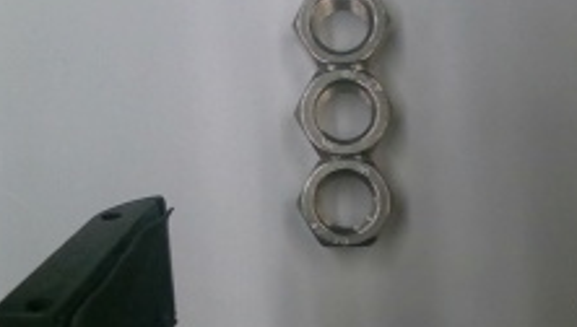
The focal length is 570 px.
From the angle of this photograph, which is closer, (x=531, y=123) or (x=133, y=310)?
(x=133, y=310)

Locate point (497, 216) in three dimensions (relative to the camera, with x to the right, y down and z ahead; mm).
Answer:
(52, 13, 135)

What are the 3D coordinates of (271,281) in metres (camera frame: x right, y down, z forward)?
(-0.004, 0.030, 0.143)

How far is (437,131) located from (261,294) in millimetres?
61

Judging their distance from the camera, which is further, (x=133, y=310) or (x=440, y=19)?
(x=440, y=19)

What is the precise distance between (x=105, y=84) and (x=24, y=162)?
0.030m

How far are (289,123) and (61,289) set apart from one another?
8.3cm

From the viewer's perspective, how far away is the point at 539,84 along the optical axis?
13.5cm

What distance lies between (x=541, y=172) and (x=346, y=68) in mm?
54

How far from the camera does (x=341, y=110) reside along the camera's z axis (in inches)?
5.57

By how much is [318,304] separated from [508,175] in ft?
0.188

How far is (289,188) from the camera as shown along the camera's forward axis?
0.144m

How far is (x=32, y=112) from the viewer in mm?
154

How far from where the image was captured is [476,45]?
138mm

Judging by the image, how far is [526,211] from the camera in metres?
0.134

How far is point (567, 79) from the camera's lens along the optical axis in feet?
0.441

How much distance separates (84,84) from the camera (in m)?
0.153

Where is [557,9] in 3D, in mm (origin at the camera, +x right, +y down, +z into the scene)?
(66, -38, 136)

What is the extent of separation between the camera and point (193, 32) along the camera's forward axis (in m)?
0.149
